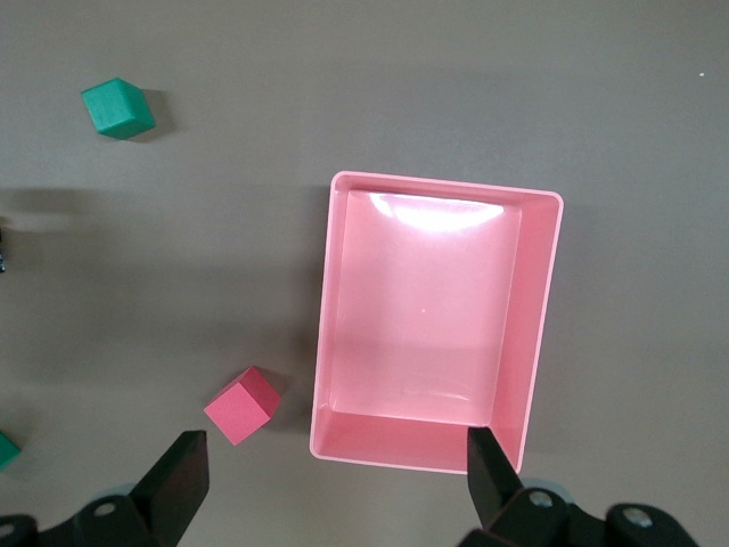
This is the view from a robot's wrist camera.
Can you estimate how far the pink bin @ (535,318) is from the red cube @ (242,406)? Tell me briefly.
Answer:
From the red cube @ (242,406) to the pink bin @ (535,318) it is 0.360 m.
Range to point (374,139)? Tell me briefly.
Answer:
In camera coordinates, point (374,139) has a depth of 0.541 m.
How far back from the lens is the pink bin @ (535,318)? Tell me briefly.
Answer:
The distance between the lens and the pink bin @ (535,318) is 0.484 m.
